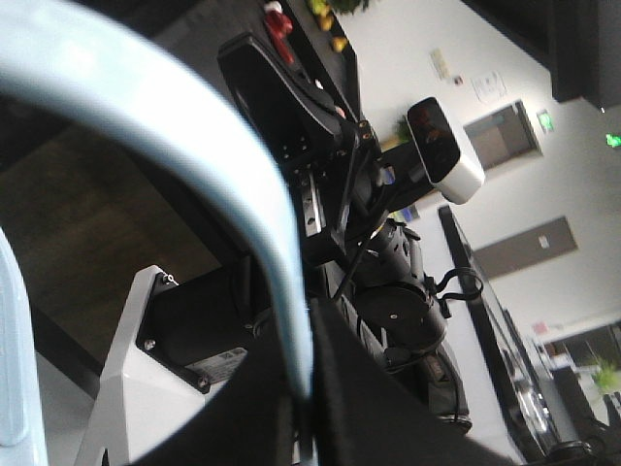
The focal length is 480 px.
What is the Euclidean distance between the pale blue handle at (x=199, y=137) and the point at (x=401, y=290) (mm)? Answer in JSON. -> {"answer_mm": 337}
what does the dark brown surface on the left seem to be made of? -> wood, or something wood-look
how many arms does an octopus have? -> an octopus has eight arms.
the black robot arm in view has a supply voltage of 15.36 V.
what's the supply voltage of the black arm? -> the black arm's supply voltage is 15.36 V.
What's the front-to-back distance from the point at (x=321, y=192) to the point at (x=401, y=290), relative to the camera (mm)? Answer in JSON. -> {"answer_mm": 104}
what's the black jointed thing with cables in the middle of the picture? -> it looks like a robot arm.
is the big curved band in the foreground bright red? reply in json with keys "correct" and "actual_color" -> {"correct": false, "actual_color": "pale blue"}
